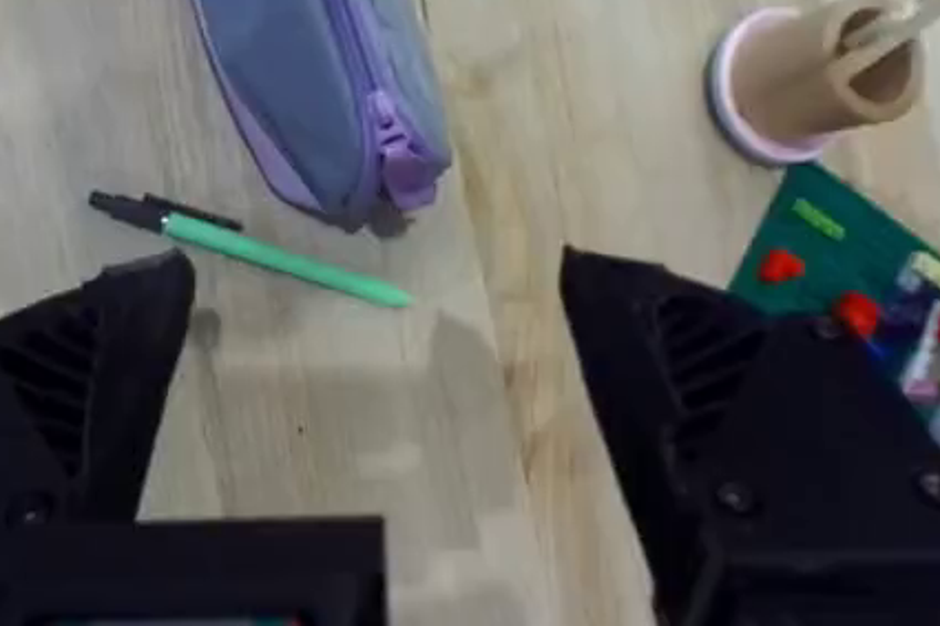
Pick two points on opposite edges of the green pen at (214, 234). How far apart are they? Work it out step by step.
True span ≈ 14.5 cm
Opposite edges: (92, 195), (410, 297)
Span in pixels = √((410 - 92)² + (297 - 195)²) = 334 px
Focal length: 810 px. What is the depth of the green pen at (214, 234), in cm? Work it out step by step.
Depth = focal length × true span / span in pixels = 810 × 14.5 / 334 = 35.2 cm
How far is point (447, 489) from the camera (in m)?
0.369
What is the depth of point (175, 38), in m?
0.361
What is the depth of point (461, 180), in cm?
38.4
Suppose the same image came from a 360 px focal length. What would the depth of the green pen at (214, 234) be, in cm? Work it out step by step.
Depth = focal length × true span / span in pixels = 360 × 14.5 / 334 = 15.6 cm
